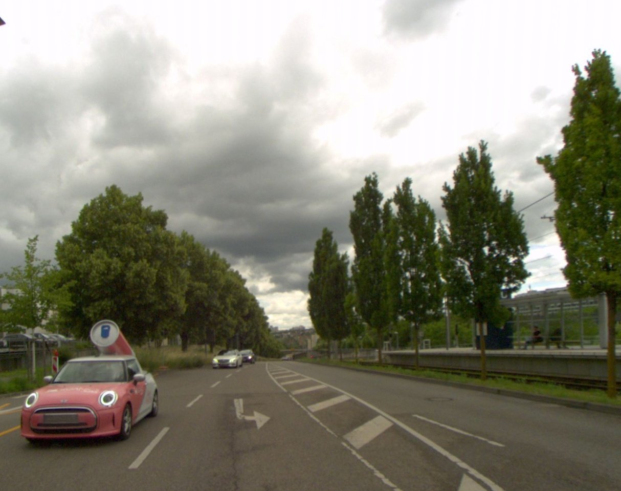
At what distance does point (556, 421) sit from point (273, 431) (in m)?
5.48

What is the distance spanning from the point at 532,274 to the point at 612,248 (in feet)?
17.2

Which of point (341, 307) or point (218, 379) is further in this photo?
point (341, 307)

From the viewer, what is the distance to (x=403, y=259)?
77.5ft

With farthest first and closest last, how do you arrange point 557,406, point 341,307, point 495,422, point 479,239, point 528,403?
point 341,307, point 479,239, point 528,403, point 557,406, point 495,422

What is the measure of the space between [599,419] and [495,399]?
3417 mm

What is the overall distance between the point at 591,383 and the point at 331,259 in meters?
23.1

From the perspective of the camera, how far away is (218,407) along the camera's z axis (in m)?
11.6

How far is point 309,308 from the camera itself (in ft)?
142

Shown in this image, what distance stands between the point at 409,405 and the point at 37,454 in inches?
342

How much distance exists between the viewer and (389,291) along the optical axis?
2732 centimetres

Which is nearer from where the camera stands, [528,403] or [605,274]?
[528,403]

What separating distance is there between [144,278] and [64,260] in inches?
191

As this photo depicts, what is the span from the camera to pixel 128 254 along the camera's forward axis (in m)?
25.3

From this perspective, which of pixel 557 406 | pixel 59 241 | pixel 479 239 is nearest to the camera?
pixel 557 406

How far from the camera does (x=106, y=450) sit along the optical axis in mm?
6714

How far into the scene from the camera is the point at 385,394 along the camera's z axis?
14177 mm

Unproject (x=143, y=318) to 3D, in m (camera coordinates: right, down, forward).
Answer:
(-10.00, 4.16, 26.26)

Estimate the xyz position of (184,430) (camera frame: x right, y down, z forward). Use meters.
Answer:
(-2.47, 3.57, 8.37)

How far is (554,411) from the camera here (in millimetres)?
10587

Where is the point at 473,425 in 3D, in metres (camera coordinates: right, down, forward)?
(3.03, 3.40, 8.84)

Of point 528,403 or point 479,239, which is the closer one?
point 528,403

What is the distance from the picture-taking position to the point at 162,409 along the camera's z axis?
11438 mm
